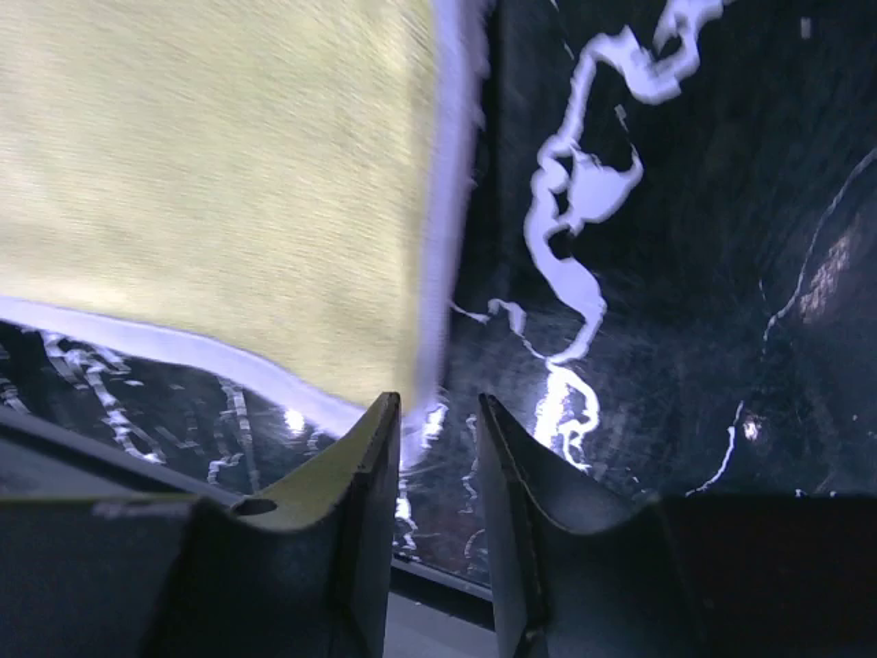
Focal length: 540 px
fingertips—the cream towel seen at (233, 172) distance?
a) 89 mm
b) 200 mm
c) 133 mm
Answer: a
